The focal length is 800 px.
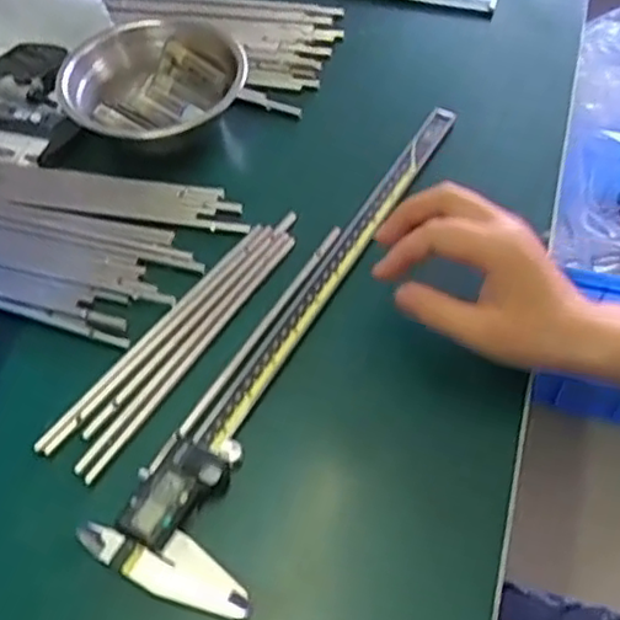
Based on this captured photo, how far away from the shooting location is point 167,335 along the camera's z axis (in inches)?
18.46

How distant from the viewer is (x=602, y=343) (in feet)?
1.330

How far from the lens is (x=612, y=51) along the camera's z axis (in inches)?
57.10

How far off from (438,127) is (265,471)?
0.936 feet

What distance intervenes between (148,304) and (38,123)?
0.184 meters

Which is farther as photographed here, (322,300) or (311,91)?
(311,91)

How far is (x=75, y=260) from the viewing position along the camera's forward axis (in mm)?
508

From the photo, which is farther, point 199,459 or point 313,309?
point 313,309

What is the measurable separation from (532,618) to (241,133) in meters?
0.400

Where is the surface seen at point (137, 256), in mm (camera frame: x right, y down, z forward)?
(-110, -34, 506)

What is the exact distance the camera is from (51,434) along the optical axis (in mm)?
428

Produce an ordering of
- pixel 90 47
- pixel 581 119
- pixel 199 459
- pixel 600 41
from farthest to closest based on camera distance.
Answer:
1. pixel 600 41
2. pixel 581 119
3. pixel 90 47
4. pixel 199 459

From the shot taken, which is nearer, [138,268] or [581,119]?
[138,268]

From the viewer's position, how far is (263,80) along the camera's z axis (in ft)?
1.975

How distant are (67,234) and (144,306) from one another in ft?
0.281

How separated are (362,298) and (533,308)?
10.6cm

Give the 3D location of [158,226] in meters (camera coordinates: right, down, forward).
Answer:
(-0.099, -0.054, 0.521)

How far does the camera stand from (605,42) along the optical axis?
145.2cm

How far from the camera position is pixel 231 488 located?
1.351 feet

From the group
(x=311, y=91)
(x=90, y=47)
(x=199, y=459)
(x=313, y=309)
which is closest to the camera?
(x=199, y=459)

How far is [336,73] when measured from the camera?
2.010 ft

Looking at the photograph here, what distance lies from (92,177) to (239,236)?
4.52 inches

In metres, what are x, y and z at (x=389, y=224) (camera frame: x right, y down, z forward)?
(0.044, -0.048, 0.450)
